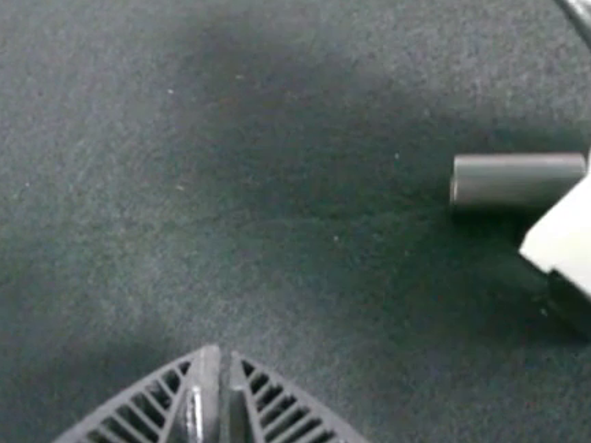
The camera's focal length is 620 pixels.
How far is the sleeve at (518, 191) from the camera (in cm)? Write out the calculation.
Real span ~ 1.7 cm
Edges: (518, 155), (518, 215)
Span in pixels = 215 - 155 = 60 px
Distance = focal length * real span / span in pixels = 620 * 1.7 / 60 = 17.6 cm
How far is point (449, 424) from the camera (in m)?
0.162
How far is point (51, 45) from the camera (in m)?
0.254
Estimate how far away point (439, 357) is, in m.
0.170
